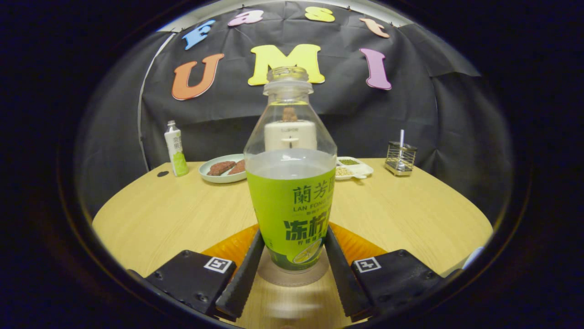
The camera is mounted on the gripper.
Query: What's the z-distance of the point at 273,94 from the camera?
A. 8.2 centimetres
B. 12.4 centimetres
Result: A
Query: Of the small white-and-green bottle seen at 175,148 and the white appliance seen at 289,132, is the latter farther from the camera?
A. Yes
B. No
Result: B
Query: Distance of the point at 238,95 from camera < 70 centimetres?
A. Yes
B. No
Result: A
